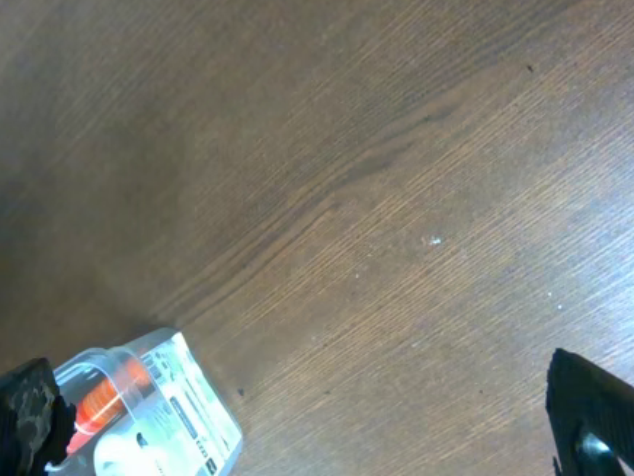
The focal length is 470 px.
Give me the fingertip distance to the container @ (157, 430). 0.228 meters
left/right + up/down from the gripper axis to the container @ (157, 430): left: 0.078 meters, then down: 0.168 meters
